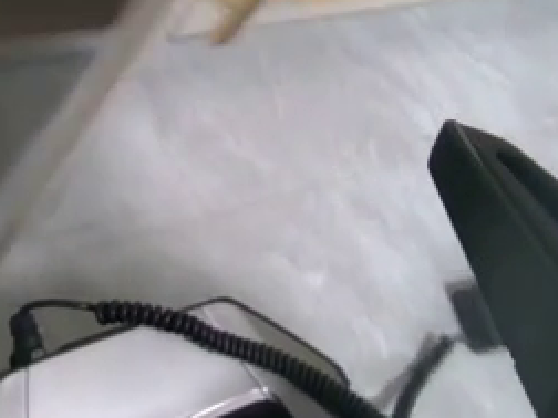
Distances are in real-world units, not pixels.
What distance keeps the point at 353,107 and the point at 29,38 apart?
0.558 metres

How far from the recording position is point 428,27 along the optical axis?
130.7 cm

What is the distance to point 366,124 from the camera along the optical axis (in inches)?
45.93

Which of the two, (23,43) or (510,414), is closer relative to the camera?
(23,43)

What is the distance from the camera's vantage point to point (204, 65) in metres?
1.041

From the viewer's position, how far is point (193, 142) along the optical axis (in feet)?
3.268

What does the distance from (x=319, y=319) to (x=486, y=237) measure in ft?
3.009

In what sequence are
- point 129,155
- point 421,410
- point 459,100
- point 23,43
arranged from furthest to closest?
point 459,100 > point 421,410 > point 129,155 > point 23,43

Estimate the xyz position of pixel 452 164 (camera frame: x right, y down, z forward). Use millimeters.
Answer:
(29, -8, 132)

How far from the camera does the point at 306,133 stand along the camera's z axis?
1.103m

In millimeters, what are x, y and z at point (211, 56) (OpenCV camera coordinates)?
(-102, -224, 1052)

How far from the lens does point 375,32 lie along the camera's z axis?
1.238 meters

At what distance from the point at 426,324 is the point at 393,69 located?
0.414 m

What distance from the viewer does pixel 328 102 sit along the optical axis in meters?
1.141

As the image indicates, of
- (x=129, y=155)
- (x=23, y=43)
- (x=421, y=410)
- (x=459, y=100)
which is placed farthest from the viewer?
(x=459, y=100)

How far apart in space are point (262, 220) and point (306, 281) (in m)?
0.105

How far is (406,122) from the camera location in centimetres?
121.1

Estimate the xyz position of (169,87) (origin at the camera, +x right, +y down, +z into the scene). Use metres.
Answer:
(-0.156, -0.171, 1.000)

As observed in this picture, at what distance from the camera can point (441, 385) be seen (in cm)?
109.1

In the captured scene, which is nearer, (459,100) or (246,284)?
(246,284)

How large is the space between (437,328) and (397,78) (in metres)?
0.404

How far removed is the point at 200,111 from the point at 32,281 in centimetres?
34.8
